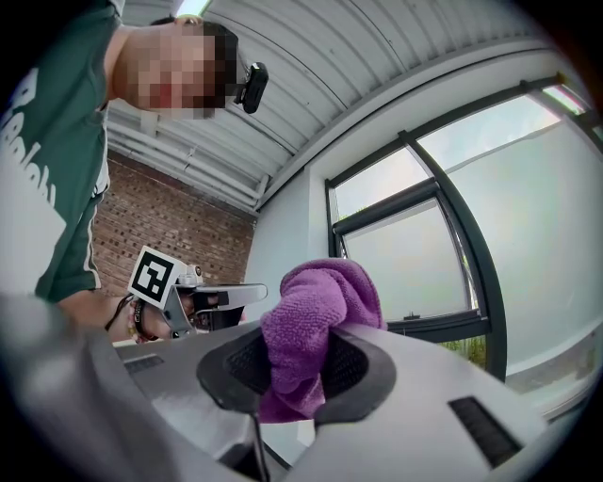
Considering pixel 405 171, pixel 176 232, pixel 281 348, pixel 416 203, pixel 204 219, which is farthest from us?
pixel 204 219

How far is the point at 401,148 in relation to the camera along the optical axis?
0.984 m

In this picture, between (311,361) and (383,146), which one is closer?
(311,361)

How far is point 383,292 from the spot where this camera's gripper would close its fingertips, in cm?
105.8

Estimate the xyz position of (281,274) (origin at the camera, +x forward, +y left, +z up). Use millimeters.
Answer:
(1105, 153, -236)

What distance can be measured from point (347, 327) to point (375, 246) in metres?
1.114

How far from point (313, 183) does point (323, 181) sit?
10.23 inches

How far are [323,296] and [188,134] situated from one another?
2142mm

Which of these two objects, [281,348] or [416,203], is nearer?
[281,348]

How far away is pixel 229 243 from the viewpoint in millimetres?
1684

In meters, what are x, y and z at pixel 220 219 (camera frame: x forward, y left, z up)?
(1.681, 1.024, 0.319)

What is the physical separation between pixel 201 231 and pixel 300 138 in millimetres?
1557

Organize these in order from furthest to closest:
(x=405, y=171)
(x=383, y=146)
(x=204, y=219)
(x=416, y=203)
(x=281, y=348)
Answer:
(x=204, y=219), (x=383, y=146), (x=405, y=171), (x=416, y=203), (x=281, y=348)

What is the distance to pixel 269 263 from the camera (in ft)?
4.297

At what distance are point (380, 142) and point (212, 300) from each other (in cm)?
160.5

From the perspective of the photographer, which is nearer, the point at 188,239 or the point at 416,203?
the point at 416,203

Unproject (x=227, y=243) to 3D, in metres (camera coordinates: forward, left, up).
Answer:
(1.666, 0.913, 0.015)

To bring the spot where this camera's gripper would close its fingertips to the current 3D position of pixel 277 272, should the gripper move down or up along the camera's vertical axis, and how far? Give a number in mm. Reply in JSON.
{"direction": "down", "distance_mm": 179}

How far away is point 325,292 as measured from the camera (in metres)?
0.086

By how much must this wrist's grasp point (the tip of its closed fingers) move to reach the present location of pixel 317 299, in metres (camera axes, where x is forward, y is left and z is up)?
(-0.026, -0.017, 0.020)

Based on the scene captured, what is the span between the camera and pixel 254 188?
1857 millimetres

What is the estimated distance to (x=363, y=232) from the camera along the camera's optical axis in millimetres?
1112

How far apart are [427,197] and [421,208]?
0.113 m

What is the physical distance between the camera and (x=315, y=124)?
123.0 centimetres

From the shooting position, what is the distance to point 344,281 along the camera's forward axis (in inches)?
3.85

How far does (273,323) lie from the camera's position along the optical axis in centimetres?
7.5

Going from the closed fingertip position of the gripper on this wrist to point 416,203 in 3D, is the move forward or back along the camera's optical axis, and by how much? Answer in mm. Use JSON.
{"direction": "forward", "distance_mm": 651}
